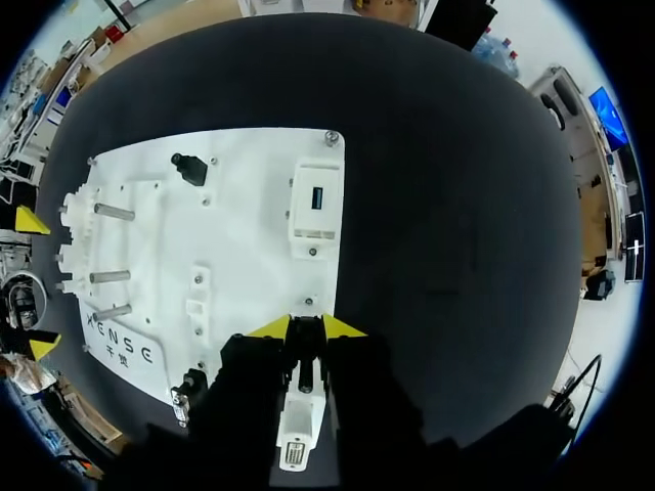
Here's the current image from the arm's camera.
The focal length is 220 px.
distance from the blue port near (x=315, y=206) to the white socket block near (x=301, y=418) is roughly 15.4 cm
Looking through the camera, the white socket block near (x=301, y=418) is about 12.1 cm away.
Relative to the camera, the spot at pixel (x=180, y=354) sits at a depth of 13.0 cm.
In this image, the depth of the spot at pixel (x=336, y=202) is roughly 11.5 cm.
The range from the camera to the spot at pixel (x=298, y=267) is 13.3 cm.
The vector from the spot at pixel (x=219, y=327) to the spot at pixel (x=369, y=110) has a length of 19.9 cm.
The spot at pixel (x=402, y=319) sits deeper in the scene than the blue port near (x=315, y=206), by 2.0 cm.
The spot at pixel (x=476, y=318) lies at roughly 13.5 cm from the camera.
